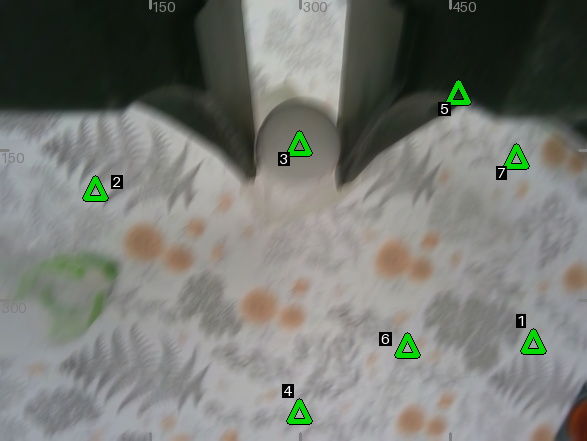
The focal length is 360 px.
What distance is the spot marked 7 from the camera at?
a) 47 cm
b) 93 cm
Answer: a
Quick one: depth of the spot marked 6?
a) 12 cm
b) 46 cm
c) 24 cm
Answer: b
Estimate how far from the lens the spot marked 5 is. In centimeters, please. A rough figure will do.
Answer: 4 cm.
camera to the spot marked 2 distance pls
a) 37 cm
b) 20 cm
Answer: a
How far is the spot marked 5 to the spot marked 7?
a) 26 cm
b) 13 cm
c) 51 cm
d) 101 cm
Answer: c
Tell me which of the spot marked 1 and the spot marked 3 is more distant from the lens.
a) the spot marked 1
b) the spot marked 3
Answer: a
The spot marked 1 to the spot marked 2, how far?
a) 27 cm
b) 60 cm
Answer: b
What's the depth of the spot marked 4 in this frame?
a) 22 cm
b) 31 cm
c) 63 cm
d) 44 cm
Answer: d
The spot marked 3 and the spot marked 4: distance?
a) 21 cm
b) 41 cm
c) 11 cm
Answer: b
